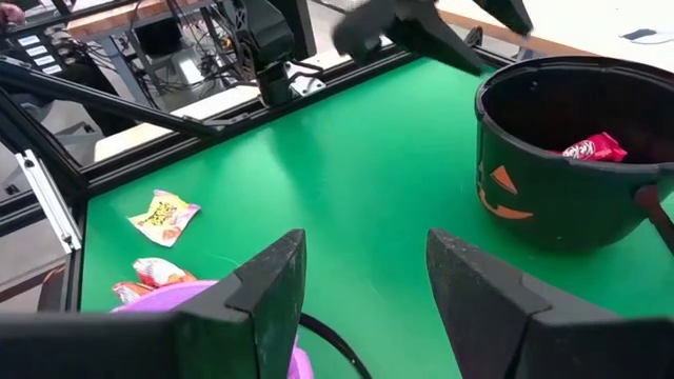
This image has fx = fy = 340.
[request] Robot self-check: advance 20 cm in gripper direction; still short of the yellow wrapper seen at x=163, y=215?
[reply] yes
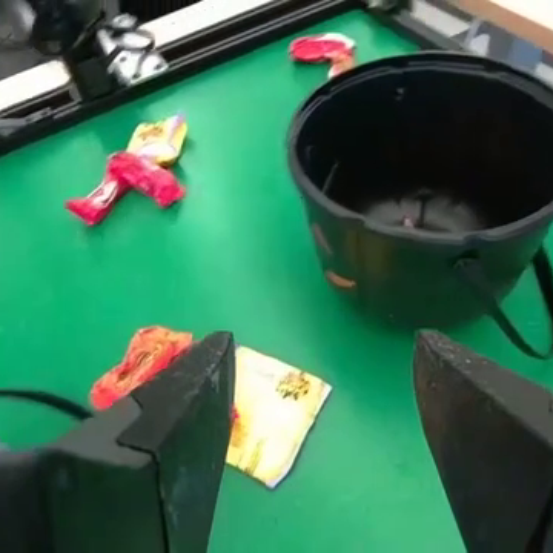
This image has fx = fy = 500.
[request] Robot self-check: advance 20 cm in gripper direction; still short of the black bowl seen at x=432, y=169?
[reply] yes
